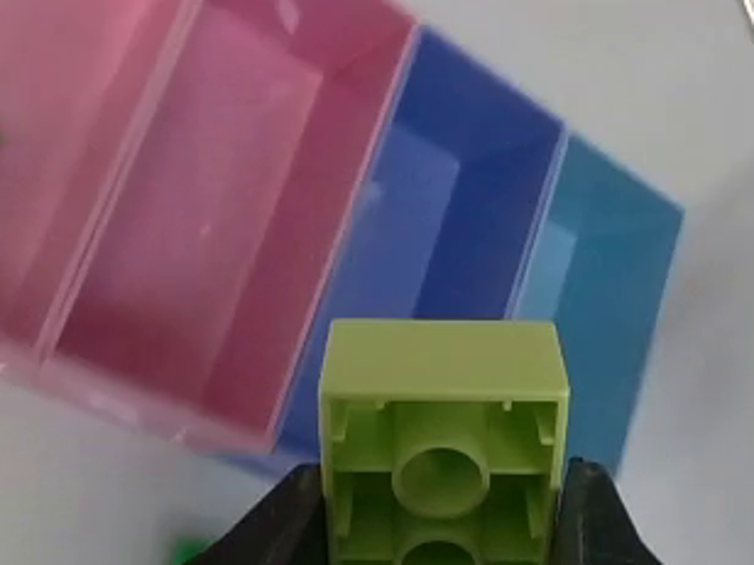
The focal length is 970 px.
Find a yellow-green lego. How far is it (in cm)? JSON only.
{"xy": [444, 412], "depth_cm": 13.2}
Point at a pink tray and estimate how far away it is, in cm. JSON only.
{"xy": [118, 47], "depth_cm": 35.3}
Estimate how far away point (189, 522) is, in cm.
36.3
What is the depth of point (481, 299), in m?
0.381
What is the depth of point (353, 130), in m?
0.349
